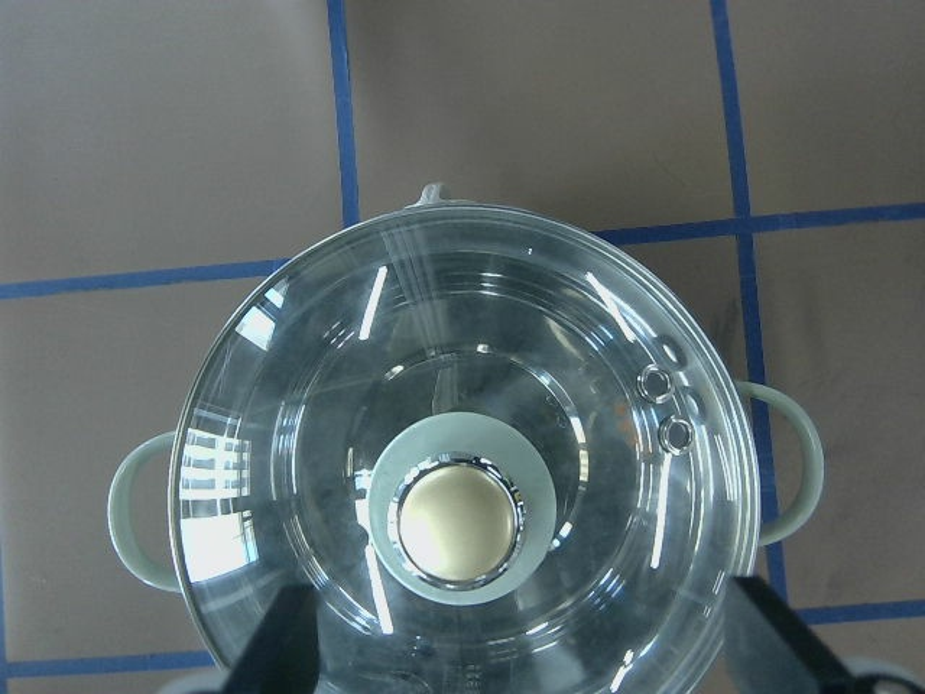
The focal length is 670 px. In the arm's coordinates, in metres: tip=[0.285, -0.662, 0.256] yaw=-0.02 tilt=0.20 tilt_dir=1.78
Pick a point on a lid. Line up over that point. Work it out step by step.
Lid: at (460, 422)
Spot straight below the gripper: (512, 548)
Gap right in the picture ≈ -0.018 m
Gap up in the picture ≈ 0.040 m
Picture right, in the arm's axes = (cos(yaw), sin(yaw)) = (cos(-0.02), sin(-0.02)) = (1.000, -0.020)
Picture up, in the arm's axes = (-sin(yaw), cos(yaw)) = (0.020, 1.000)
Move = gap right * picture right + gap up * picture up = -0.018 * (1.000, -0.020) + 0.040 * (0.020, 1.000) = (-0.017, 0.040) m
Goal = tip + move = (0.285, -0.662) + (-0.017, 0.040) = (0.268, -0.622) m
Length of the move = sqrt((-0.017)^2 + 0.040^2) = 0.043 m
Lined up already (within 0.02 m)? 0.043 >= 0.02, so no
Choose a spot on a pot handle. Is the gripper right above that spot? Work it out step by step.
Pot handle: at (162, 577)
Spot straight below the gripper: (512, 548)
Gap right in the picture ≈ -0.154 m
Gap up in the picture ≈ -0.026 m
Picture right, in the arm's axes = (cos(yaw), sin(yaw)) = (cos(-0.02), sin(-0.02)) = (1.000, -0.020)
Picture up, in the arm's axes = (-sin(yaw), cos(yaw)) = (0.020, 1.000)
Move = gap right * picture right + gap up * picture up = -0.154 * (1.000, -0.020) + (-0.026) * (0.020, 1.000) = (-0.155, -0.023) m
Goal = tip + move = (0.285, -0.662) + (-0.155, -0.023) = (0.130, -0.685) m
Length of the move = sqrt((-0.155)^2 + (-0.023)^2) = 0.157 m
Lined up (within 0.02 m)? 0.157 >= 0.02, so no
